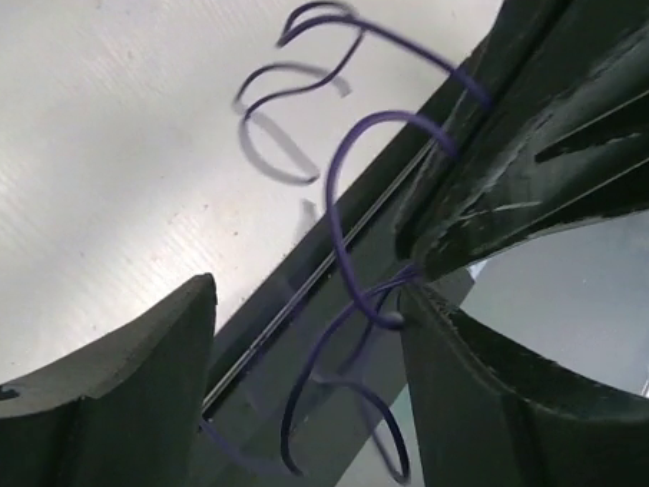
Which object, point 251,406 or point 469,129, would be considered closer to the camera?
point 469,129

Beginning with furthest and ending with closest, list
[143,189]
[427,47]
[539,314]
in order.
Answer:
[539,314] → [427,47] → [143,189]

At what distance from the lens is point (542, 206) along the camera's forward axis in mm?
121

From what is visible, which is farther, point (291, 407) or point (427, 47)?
point (427, 47)

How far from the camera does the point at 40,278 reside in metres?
0.310

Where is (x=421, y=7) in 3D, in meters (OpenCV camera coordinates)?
(0.085, -0.206, 0.485)

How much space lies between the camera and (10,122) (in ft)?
0.969

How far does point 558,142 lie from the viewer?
0.355 feet

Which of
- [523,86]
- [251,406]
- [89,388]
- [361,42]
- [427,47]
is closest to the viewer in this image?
[89,388]

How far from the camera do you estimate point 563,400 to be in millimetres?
70

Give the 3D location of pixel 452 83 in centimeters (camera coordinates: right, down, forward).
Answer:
(11.8, -14.8, 51.8)

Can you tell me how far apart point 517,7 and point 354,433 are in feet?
1.335

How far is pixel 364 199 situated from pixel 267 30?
152mm

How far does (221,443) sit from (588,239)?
0.497 metres

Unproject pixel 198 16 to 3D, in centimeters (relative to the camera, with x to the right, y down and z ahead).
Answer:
(-8.2, -14.8, 35.7)

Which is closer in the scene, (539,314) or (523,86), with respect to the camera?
(523,86)

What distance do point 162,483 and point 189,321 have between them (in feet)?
0.105

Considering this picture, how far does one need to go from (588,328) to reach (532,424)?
69.0 centimetres

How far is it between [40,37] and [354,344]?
12.00 inches

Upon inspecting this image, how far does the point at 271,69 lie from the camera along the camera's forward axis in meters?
0.394

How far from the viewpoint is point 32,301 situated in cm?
30.8

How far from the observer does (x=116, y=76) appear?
328mm

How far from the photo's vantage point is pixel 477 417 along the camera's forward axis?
0.082 meters
